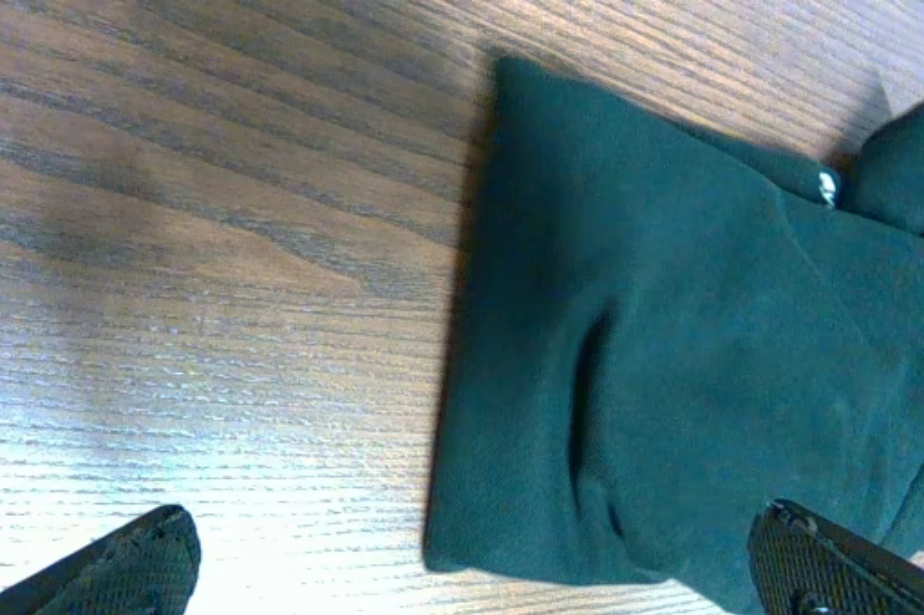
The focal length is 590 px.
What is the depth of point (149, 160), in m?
0.15
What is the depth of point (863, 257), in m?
0.26
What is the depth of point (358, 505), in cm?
18.6
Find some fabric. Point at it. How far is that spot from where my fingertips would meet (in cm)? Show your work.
Where the fingertips would meet: at (470, 534), depth: about 9.5 cm
Fabric: at (731, 340), depth: about 23.0 cm
Ahead = object depth - fingertip depth = 23.0 - 9.5 = 13.5 cm
Right of the fingertips: about 10.1 cm
Down from the fingertips: about -2.8 cm
Straight-line distance = sqrt(ahead^2 + right^2 + down^2) = sqrt(13.5^2 + 10.1^2 + (-2.8)^2) = 17.1 cm
